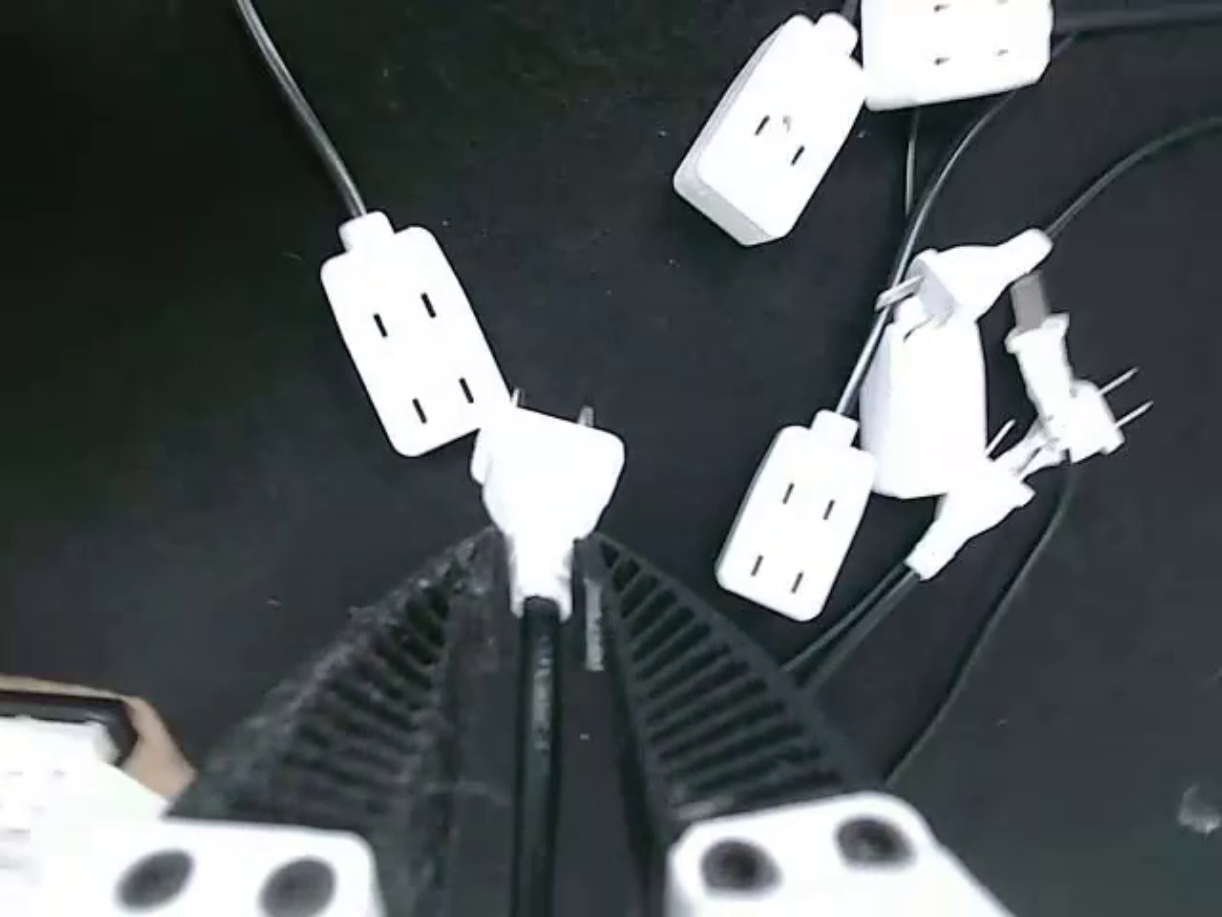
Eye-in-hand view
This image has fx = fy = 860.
Question: Work out the camera-relative left/right, up/down and forward/back move that takes the loose plugs at (976, 505) to the spot where the white outlet socket at (413, 356) is. Give it in centimeters.
Answer: left: 15.6 / up: 3.9 / back: 5.8

Question: For the loose plugs at (976, 505) to end up at the white two-prong plug at (547, 474), does it shift right or left?
Answer: left

Question: In this wrist-camera image, is the white two-prong plug at (547, 474) closer to the camera than the loose plugs at (976, 505) or farther from it?
Answer: closer

Question: Is the white outlet socket at (413, 356) wider than a width of 4 cm? Reply YES or NO.
Answer: NO.

